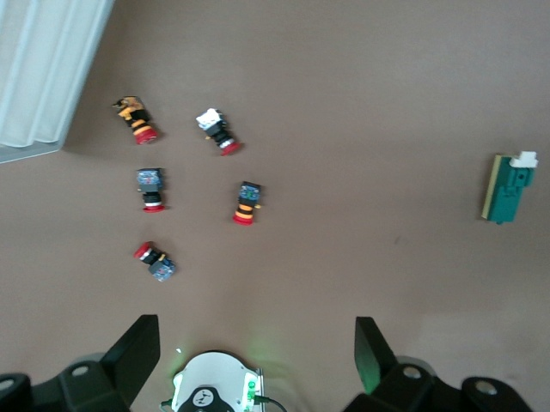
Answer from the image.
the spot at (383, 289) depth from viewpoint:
68.8 centimeters
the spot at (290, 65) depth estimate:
55.4 centimeters
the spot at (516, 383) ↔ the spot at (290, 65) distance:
86.4 centimeters
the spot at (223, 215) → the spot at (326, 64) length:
32.4 centimeters
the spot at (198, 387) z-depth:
66.5 centimeters
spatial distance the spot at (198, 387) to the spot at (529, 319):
71.5 centimeters
